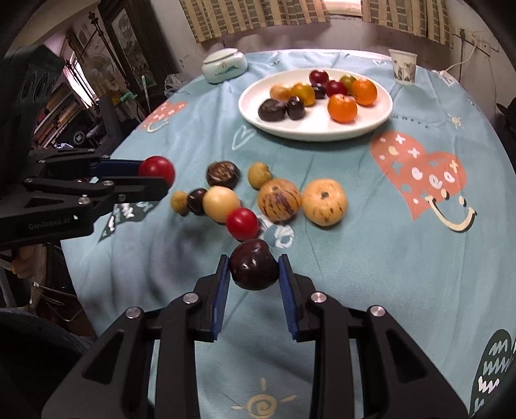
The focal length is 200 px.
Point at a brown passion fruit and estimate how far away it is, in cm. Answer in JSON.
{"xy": [223, 174], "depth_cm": 23.1}
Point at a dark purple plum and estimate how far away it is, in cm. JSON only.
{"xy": [254, 269], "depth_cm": 11.0}
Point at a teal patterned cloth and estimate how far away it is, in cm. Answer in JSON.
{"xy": [403, 258], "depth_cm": 14.0}
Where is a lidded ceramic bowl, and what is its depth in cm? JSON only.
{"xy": [225, 65], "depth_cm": 43.2}
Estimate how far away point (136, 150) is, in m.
0.38
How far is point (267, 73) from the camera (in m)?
0.43
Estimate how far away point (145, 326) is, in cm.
6.2
